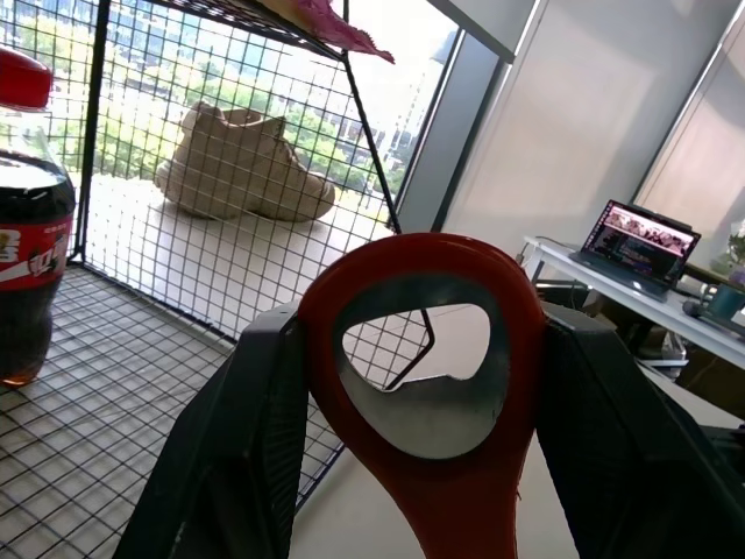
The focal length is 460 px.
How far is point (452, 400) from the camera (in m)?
0.10
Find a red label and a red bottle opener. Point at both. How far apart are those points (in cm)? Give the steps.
Red label: at (32, 249), depth: about 19.6 cm
Red bottle opener: at (438, 431), depth: about 9.5 cm
Difference across the image: about 16.7 cm
Depth difference = 19.6 - 9.5 = 10.1 cm
Total distance = sqrt(difference across the image^2 + depth difference^2) = sqrt(16.7^2 + 10.1^2) = 19.5 cm
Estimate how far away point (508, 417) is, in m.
0.08
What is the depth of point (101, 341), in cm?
27.9
